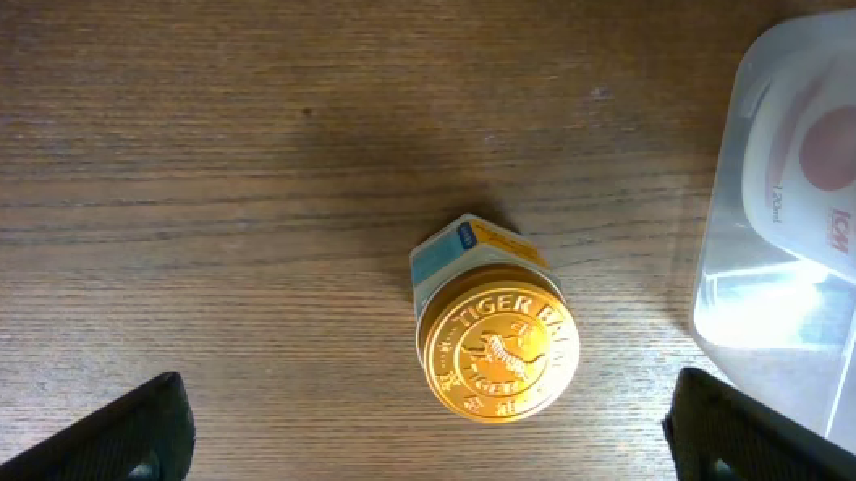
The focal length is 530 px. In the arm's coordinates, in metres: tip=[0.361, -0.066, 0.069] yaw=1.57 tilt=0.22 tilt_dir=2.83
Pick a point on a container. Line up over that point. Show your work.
Container: at (495, 331)
Where the gripper would land: (423, 321)
Gap right in the image ≈ 0.017 m
Gap up in the image ≈ -0.001 m
Image right, in the arm's axes = (cos(yaw), sin(yaw)) = (cos(1.57), sin(1.57)) = (0.001, 1.000)
Image up, in the arm's axes = (-sin(yaw), cos(yaw)) = (-1.000, 0.001)
Move = gap right · image right + gap up · image up = 0.017 · (0.001, 1.000) + (-0.001) · (-1.000, 0.001) = (0.001, 0.017) m
Goal = tip + move = (0.361, -0.066) + (0.001, 0.017) = (0.362, -0.049) m
Length of the move = √(0.001² + 0.017²) = 0.017 m
Lined up to begin with (within 0.02 m)? 0.017 < 0.02, so yes
